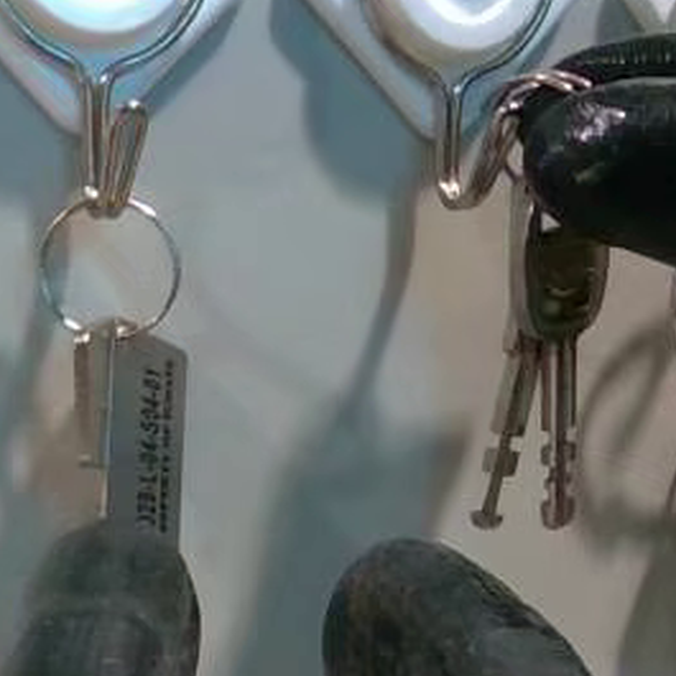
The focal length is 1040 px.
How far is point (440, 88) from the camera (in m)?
0.170
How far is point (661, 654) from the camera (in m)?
0.215
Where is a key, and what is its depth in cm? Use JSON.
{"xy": [128, 371], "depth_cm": 15.8}
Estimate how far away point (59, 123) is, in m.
0.153
